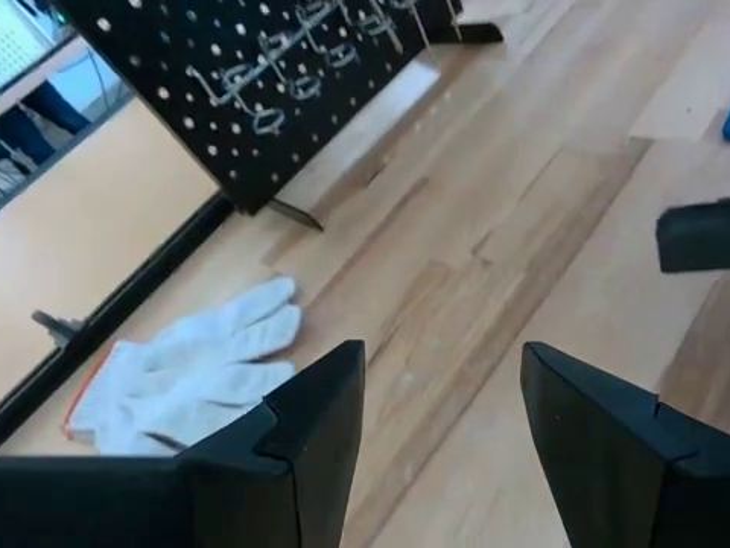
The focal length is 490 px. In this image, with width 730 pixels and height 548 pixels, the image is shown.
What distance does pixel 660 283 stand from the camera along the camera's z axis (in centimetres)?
23.4

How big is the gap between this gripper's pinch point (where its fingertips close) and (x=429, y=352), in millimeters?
172

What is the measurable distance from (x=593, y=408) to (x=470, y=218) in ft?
0.882

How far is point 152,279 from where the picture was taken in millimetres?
471

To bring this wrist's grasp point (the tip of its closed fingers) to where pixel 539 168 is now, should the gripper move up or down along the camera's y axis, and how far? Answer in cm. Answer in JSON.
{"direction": "up", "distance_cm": 9.2}

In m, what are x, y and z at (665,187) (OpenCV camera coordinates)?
(0.171, -0.049, 0.268)

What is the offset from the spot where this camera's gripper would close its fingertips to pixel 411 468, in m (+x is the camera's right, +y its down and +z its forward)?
(0.006, 0.075, 0.130)

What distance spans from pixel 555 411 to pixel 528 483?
147mm

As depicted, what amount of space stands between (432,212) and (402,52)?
0.606ft

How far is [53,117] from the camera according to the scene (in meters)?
3.260

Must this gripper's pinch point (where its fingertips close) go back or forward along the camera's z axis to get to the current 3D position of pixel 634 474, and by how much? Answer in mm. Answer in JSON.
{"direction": "back", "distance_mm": 48}

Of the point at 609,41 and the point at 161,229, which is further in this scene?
the point at 161,229

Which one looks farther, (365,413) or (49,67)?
(49,67)

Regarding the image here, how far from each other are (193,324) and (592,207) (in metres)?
0.291

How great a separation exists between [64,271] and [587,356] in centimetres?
60.4

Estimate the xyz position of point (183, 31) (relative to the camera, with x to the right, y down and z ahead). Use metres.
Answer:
(-0.126, -0.169, 0.350)

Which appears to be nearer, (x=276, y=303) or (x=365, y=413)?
(x=365, y=413)

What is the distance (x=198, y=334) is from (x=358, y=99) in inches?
9.59

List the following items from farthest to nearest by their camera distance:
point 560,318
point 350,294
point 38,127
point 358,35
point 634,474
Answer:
point 38,127, point 358,35, point 350,294, point 560,318, point 634,474

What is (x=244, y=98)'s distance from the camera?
0.388m

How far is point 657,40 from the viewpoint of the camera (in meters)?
0.353

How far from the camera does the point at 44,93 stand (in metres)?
3.180

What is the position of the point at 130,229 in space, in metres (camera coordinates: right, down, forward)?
(-0.276, -0.053, 0.597)

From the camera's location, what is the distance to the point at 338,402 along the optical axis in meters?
0.079

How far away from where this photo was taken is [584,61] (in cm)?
37.9

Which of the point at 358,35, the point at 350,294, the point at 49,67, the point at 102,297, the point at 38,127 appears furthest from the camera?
the point at 38,127

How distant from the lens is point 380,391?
10.85 inches
